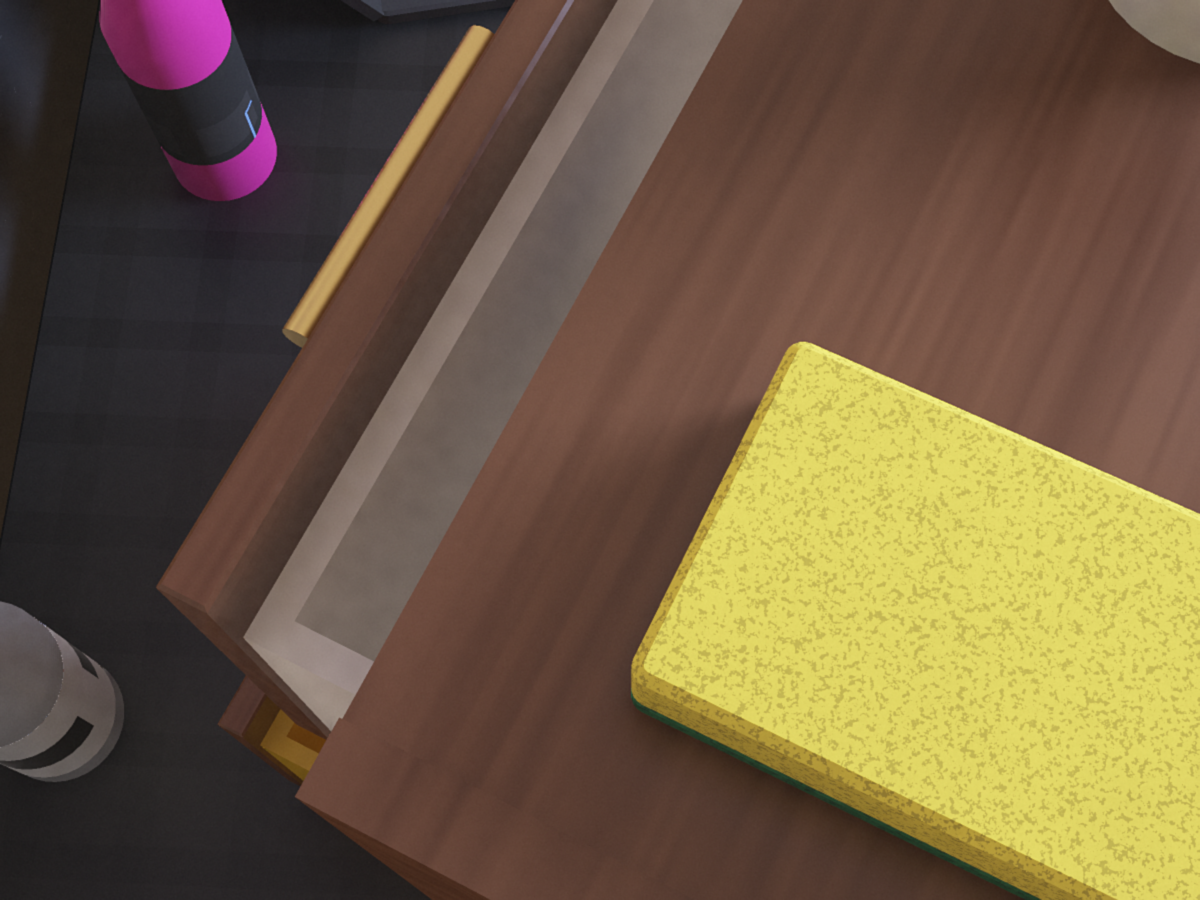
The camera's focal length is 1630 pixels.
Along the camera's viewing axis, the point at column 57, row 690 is 730 mm out.
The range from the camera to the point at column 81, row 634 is 840 mm.
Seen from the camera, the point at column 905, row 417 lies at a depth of 286 mm.
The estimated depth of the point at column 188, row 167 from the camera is 893 mm.
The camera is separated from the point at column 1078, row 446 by 312 mm.
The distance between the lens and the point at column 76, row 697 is 754 mm.
